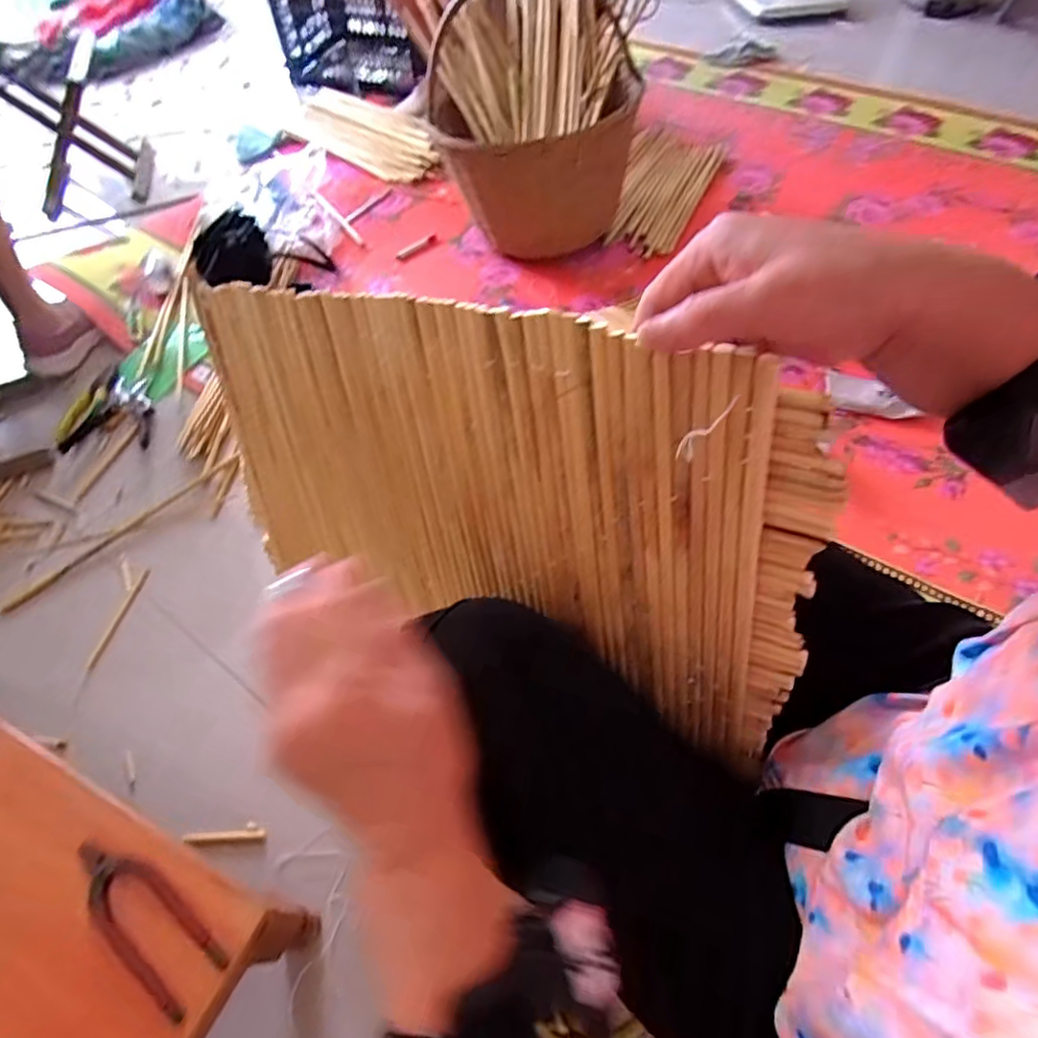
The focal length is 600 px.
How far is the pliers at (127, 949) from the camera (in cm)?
46.0
